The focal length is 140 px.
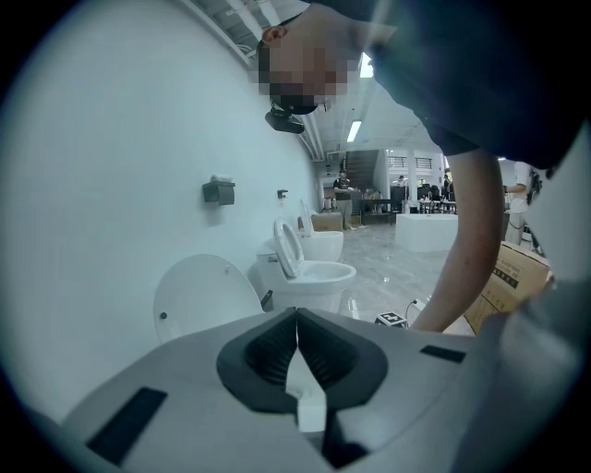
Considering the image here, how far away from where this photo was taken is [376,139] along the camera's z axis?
3103 millimetres

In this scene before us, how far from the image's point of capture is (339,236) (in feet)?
5.855

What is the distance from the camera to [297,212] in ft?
8.221

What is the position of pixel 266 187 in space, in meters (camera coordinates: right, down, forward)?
(-0.310, -0.568, 1.427)

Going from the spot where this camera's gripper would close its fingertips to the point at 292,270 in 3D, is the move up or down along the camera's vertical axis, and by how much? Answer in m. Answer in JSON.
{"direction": "down", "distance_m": 0.157}

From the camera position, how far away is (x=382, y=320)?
310 mm

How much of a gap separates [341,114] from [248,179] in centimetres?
311.2

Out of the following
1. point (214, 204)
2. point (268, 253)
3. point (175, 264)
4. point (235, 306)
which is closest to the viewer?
point (175, 264)

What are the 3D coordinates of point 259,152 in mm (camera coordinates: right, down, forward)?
(-370, -922, 1293)

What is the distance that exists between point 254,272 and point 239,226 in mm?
425

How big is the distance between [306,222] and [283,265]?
42.43 inches

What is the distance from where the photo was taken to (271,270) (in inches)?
39.09

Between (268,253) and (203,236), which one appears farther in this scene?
(268,253)

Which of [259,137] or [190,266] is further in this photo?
[259,137]

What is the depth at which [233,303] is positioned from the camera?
432 millimetres

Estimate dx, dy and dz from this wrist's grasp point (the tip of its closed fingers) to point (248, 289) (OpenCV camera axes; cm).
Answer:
(-19.0, 14.0, 40.5)

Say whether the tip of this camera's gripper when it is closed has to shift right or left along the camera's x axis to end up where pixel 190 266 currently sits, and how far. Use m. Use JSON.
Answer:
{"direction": "left", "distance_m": 0.292}

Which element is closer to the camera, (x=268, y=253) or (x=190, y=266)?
(x=190, y=266)

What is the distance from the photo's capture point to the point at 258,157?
1.260m

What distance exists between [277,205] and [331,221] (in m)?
1.058

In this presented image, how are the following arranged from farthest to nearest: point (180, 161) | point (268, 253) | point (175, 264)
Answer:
point (268, 253), point (180, 161), point (175, 264)

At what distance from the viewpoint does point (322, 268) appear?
46.55 inches

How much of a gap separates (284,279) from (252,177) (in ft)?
3.076

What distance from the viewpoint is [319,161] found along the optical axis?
4.106m

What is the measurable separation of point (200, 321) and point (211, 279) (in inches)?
4.95

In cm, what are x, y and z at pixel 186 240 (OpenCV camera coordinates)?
(-54.4, 0.0, 58.9)

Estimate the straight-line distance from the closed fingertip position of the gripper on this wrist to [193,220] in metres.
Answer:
0.771
